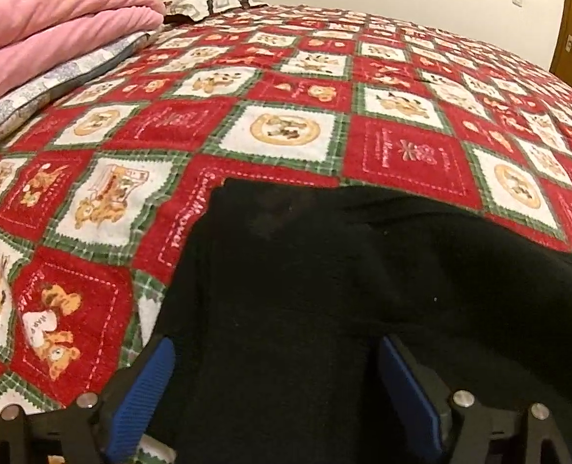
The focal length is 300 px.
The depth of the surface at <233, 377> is 92mm.
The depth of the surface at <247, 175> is 181mm.
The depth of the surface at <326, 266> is 111mm.
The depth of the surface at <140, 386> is 72mm.
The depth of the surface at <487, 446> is 44mm.
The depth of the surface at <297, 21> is 664mm.
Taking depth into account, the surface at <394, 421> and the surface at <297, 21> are 860mm apart.
